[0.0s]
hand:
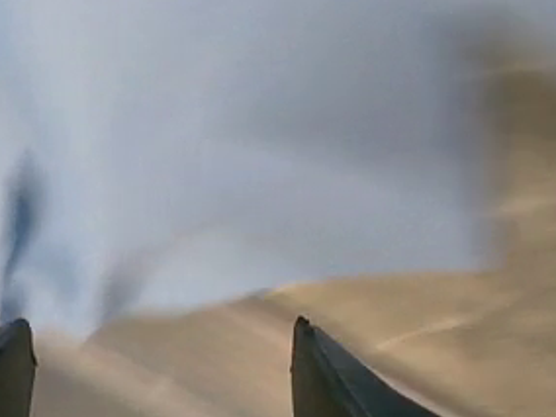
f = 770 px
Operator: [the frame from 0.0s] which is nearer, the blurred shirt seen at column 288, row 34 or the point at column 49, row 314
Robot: The blurred shirt seen at column 288, row 34
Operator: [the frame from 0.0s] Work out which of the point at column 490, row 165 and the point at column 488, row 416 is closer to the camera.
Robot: The point at column 490, row 165
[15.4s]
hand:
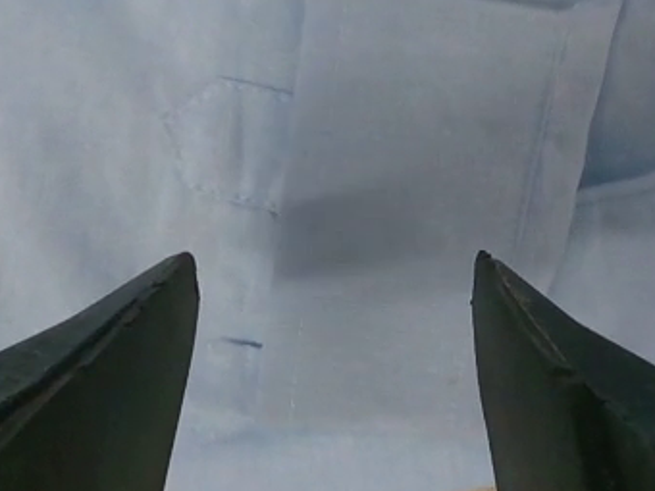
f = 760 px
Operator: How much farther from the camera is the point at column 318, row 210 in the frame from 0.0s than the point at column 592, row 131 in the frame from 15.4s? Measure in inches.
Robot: 1.6 in
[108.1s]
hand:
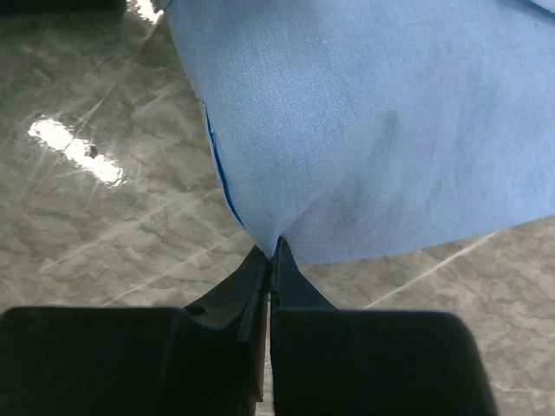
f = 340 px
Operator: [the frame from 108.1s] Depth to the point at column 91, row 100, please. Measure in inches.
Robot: 5.4 in
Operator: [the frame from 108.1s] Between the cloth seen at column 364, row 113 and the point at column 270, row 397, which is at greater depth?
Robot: The cloth seen at column 364, row 113
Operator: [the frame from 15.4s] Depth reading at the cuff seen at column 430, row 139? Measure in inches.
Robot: 7.5 in
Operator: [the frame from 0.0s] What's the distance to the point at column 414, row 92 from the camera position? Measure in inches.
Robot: 7.6 in
